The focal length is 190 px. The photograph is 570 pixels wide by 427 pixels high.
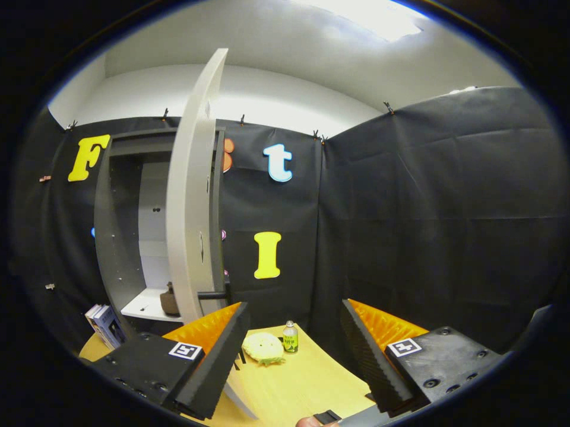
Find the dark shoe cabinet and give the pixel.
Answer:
(116,236)

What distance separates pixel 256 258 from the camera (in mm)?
1005

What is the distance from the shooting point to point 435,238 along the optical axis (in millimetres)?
559

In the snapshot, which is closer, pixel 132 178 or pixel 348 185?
pixel 132 178

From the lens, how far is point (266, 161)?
1.07 m

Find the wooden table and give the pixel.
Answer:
(303,379)

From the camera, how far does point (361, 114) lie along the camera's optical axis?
1536 millimetres

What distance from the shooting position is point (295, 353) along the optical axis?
588 millimetres

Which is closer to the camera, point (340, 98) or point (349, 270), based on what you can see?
point (349, 270)

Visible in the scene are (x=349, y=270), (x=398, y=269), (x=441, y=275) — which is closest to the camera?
(x=441, y=275)

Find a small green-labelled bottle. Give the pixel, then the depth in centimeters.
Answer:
(290, 337), 59.8 centimeters

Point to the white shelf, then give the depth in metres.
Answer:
(146, 306), 0.441 metres

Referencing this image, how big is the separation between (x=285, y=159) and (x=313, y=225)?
483 millimetres

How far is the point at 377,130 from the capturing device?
82.1 cm

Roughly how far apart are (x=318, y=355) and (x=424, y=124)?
1182 millimetres

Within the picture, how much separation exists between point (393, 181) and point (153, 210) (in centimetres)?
101.7

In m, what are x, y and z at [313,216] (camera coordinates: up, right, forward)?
(-0.018, 0.169, 1.161)

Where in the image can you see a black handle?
(211, 294)

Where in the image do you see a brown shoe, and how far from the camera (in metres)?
(169, 300), 0.420 metres

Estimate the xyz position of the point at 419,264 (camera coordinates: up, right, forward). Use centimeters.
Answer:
(-22.4, 52.4, 60.6)

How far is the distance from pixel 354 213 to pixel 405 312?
24.27 inches

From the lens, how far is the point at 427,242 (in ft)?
1.93

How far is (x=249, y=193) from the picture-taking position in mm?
1013
